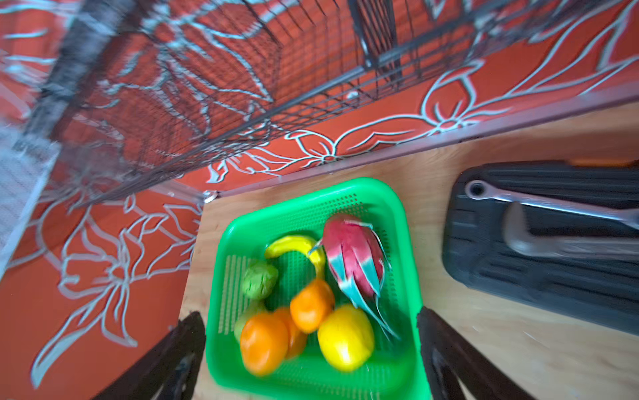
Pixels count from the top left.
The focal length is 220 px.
[request] Does the yellow banana at 294,244 fail to be nearer the camera than the yellow fruit at 345,337?
[reply] yes
[request] If I tell someone to run a cable straight from the camera to one object, which needs more cable, the yellow fruit at 345,337 or the yellow banana at 294,244?
[reply] the yellow banana
[request] With a barrier placed midway between the wrench at 553,207 and the yellow banana at 294,244, which side of it in the image, left or right, would the arm reach to grab the wrench at 553,207?
[reply] right
[request] To set a cup down right next to the wrench at 553,207, which side of the image should it go on, right or left?
[reply] right
